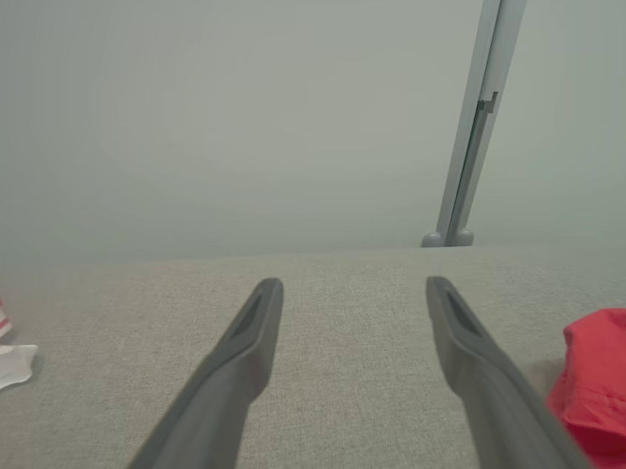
| farthest of the spot at (337,230) and the spot at (422,380) | spot at (337,230) |
| camera distance the spot at (106,341) minus the spot at (594,340) (centimetres) | 8.9 |
| depth of the spot at (45,93) (centimetres) | 53.9 |
| sensor-to-spot at (619,125) distance (centimetres) | 64.7 |
